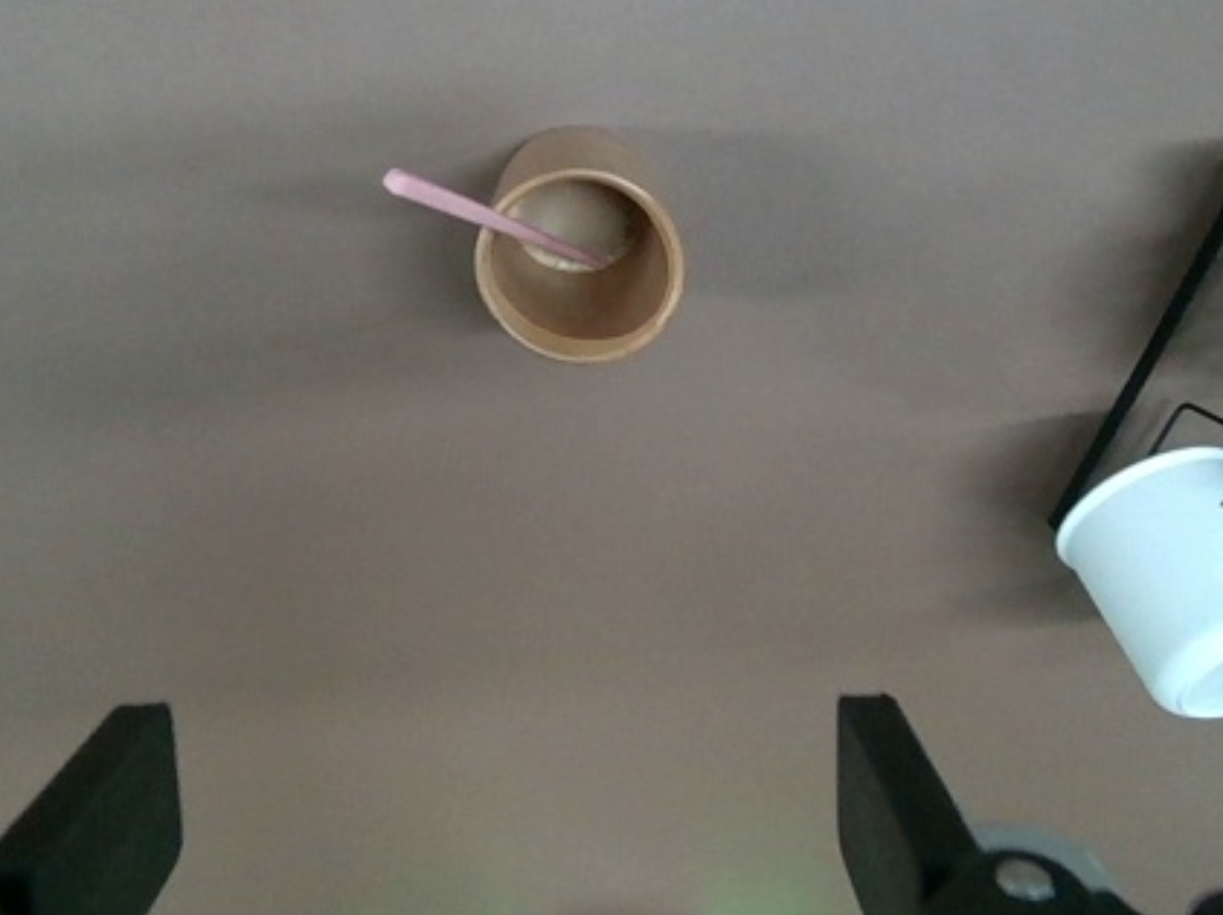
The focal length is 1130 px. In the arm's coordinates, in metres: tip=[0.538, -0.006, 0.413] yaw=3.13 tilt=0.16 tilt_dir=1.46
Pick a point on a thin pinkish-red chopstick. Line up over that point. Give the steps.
Thin pinkish-red chopstick: at (486, 216)
Going straight down, the gripper lands at: (566, 206)
Gap right in the image: about -0.027 m
Gap up in the image: about 0.020 m
Image right, in the arm's axes = (cos(yaw), sin(yaw)) = (cos(3.13), sin(3.13)) = (-1.000, 0.012)
Image up, in the arm's axes = (-sin(yaw), cos(yaw)) = (-0.012, -1.000)
Move = gap right * image right + gap up * image up = -0.027 * (-1.000, 0.012) + 0.020 * (-0.012, -1.000) = (0.027, -0.020) m
Target = tip + move = (0.538, -0.006) + (0.027, -0.020) = (0.565, -0.026) m
Length of the move = sqrt(0.027^2 + (-0.020)^2) = 0.034 m
Lined up to begin with (within 0.02 m)? 0.034 >= 0.02, so no
